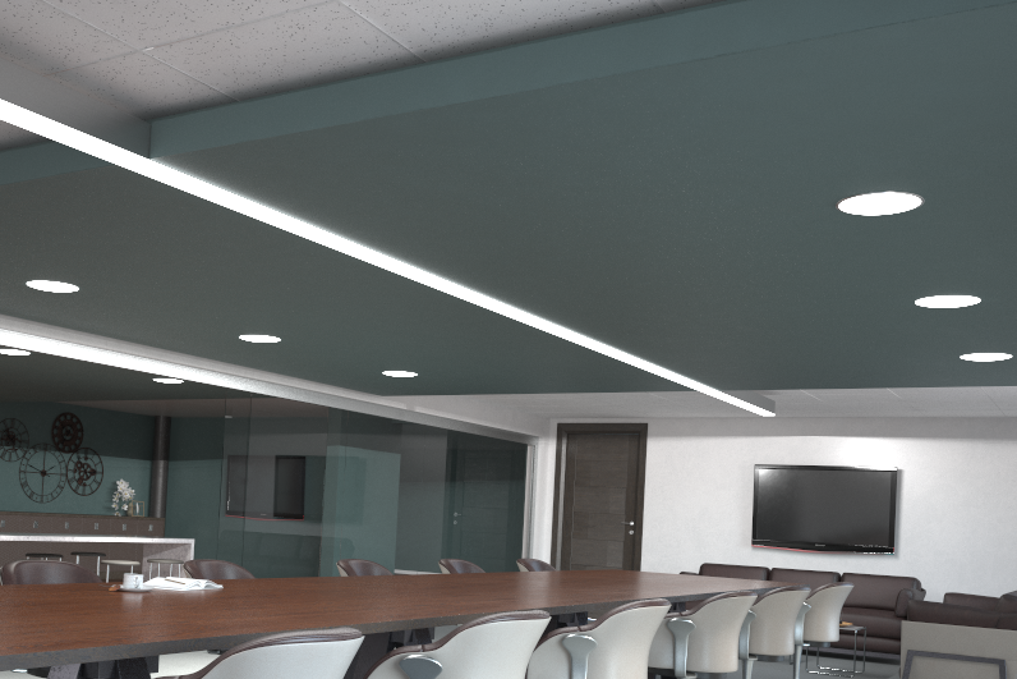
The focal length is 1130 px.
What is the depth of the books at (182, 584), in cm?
413.3
